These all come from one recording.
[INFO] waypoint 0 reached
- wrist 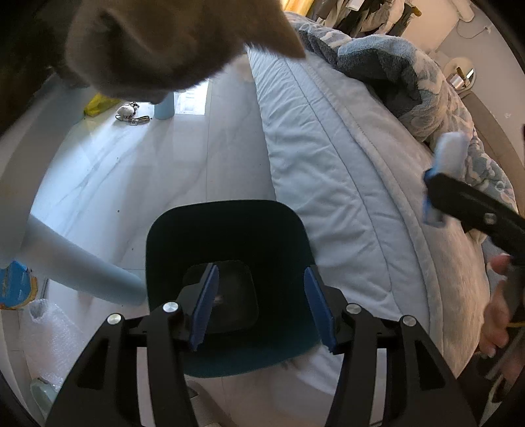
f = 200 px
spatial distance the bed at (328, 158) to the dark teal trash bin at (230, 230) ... 20.2 cm
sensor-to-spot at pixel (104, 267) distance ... 23.2 cm
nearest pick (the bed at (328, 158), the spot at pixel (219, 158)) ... the bed at (328, 158)
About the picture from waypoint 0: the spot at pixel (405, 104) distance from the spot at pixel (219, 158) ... 57.3 cm
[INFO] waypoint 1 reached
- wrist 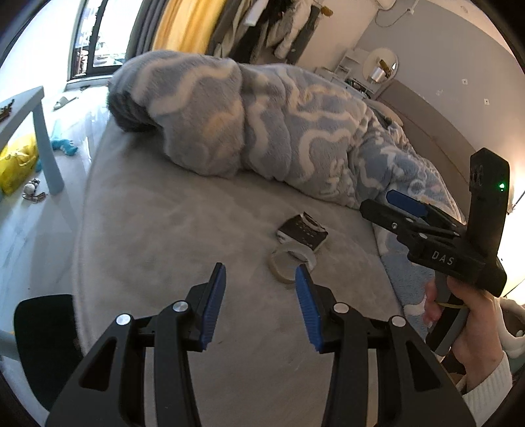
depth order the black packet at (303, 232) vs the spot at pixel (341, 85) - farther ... the spot at pixel (341, 85)
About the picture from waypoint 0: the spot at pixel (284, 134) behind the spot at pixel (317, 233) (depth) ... 10.8 cm
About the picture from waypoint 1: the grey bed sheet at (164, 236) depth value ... 18.5 cm
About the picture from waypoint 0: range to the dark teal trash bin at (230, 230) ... 35.0 cm
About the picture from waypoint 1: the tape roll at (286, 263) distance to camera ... 23.2 cm
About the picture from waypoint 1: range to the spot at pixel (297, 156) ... 28.0 cm
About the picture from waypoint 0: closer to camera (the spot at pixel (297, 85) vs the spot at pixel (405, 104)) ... the spot at pixel (405, 104)
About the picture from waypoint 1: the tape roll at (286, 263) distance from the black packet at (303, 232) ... 5.1 cm
